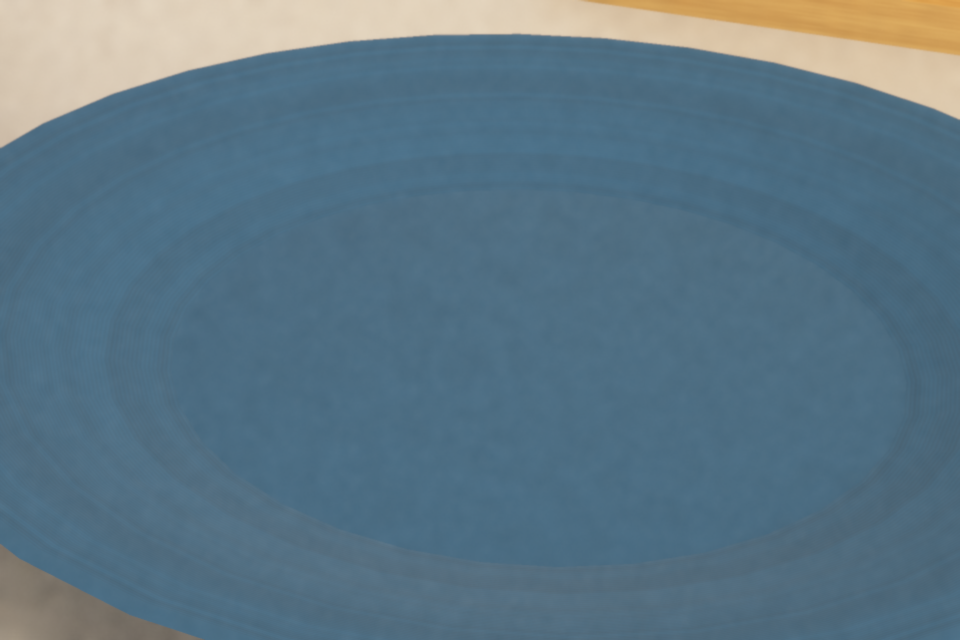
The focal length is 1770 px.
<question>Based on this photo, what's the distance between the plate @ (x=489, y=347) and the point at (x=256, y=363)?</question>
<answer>~0.044 metres</answer>
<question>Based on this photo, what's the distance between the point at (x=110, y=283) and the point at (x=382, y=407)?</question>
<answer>~0.065 metres</answer>
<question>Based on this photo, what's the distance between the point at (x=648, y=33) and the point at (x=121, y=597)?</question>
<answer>~0.301 metres</answer>
